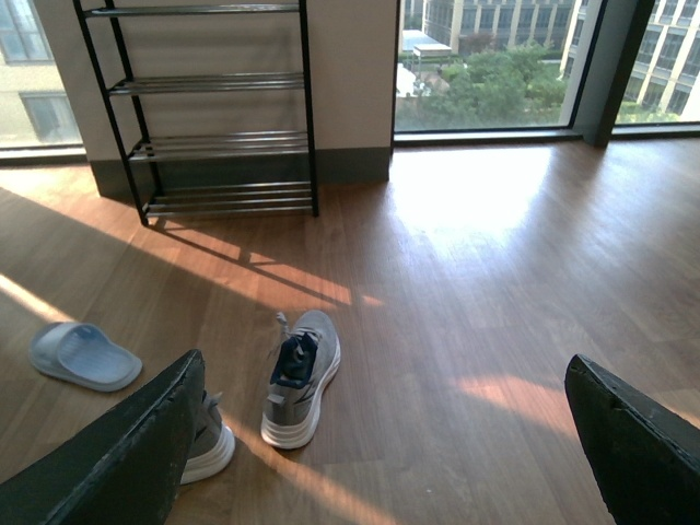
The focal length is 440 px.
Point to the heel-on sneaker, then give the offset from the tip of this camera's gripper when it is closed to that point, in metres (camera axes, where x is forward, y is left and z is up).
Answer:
(300, 377), offset (0.492, 0.076, -0.127)

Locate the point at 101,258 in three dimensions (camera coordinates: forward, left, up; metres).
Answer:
(1.077, 0.621, 0.022)

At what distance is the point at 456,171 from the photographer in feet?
5.100

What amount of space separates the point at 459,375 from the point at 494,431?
115 millimetres

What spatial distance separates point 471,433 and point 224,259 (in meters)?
0.694

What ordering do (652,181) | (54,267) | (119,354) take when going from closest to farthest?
(119,354)
(54,267)
(652,181)

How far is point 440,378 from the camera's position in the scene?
2.452 ft

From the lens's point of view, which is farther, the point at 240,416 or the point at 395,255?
the point at 395,255

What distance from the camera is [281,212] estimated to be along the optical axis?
1.293 meters

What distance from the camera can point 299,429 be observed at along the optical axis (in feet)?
2.059

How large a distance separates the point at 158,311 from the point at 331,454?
0.489 metres

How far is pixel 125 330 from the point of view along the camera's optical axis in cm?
84.6

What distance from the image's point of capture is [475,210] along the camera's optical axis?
4.230 ft

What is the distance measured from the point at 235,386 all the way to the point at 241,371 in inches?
1.29

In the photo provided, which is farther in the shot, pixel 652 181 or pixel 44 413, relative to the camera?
pixel 652 181

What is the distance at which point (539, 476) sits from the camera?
0.604 m

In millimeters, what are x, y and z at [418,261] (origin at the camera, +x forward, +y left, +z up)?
(1056, -164, 14)

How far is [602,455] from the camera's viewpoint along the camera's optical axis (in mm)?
86
